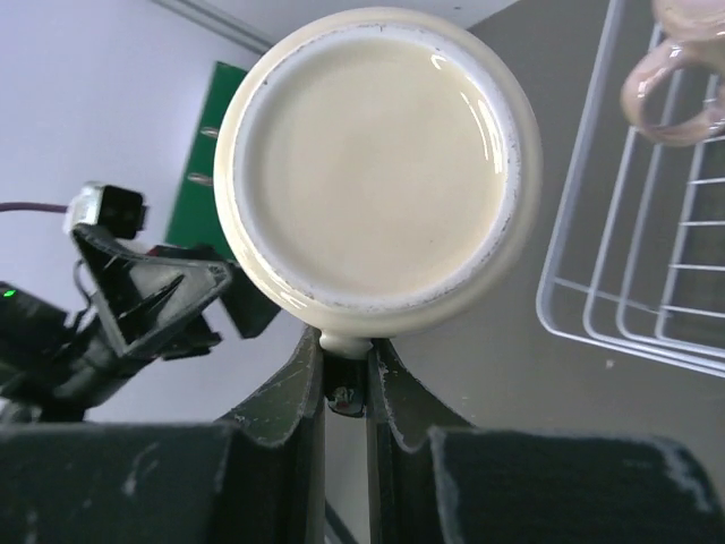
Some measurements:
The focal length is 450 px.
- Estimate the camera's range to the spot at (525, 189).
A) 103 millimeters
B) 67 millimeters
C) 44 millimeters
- A
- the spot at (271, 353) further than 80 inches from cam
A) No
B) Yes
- A
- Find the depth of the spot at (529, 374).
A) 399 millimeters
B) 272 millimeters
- A
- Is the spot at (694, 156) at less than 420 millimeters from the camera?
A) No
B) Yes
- B
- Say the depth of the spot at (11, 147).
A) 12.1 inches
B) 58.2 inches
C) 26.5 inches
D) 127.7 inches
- C
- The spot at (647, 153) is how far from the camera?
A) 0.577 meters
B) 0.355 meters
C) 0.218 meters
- B
